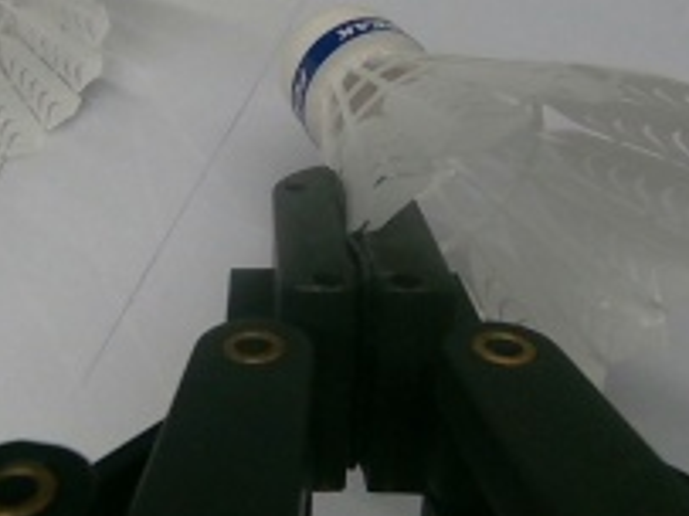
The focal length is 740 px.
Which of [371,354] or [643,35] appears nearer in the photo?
[371,354]

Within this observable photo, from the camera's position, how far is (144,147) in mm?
171

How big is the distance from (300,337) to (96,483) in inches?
0.95

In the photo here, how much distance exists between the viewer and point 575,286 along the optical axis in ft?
0.404

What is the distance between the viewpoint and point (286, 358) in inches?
2.85

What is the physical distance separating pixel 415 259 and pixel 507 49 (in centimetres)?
10.2

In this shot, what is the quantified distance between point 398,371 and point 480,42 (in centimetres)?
11.4

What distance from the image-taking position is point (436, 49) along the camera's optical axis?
17.3 centimetres

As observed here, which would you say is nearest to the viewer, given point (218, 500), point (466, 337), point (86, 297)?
point (218, 500)

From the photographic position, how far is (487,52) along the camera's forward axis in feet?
0.564

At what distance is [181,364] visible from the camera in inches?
5.98

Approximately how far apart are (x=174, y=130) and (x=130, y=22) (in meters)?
0.037

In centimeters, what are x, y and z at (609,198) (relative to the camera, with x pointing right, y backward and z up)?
(4.2, -12.2, 1.0)

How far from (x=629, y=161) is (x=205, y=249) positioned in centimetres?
8.6

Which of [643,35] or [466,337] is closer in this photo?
[466,337]

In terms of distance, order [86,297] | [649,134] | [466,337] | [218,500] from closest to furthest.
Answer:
[218,500]
[466,337]
[649,134]
[86,297]

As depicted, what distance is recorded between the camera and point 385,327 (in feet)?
0.263

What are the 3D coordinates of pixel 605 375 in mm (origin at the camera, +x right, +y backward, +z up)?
(43, -129, -19)

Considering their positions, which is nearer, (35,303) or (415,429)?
(415,429)

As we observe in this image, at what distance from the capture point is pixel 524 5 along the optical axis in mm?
176

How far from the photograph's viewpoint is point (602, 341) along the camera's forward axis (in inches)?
4.85

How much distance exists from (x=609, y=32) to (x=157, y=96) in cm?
10.7

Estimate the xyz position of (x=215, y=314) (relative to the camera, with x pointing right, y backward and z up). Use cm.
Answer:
(-2.7, -15.5, -1.2)
